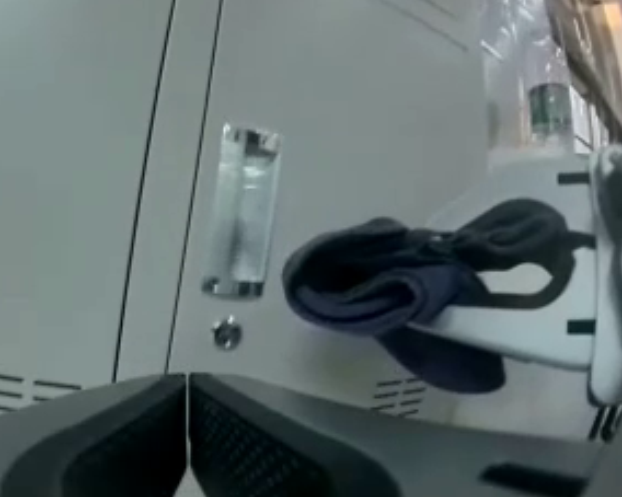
1. Check which of pixel <406, 347> and the cloth at pixel <408, 270> is farther from the camera.
pixel <406, 347>
2. Which lies at a shorter distance from the camera: pixel <77, 108> or pixel <215, 99>?
pixel <77, 108>
3. In three-dimensional space, how far apart are the cloth at pixel <408, 270> and pixel <77, 108>?
18.9 cm
4. What's the 3D distance pixel <393, 320> to pixel <49, 14>?
25.0 cm
5. For this image, determine the depth of pixel <117, 185>.
15.9 cm
6. How far away from the viewer does pixel <49, 14> sit?
12.2 cm
7. Camera distance of pixel <27, 206>?
13.2 cm
8. How far into the scene is pixel <393, 320>, counting from the camera?
15.1 cm
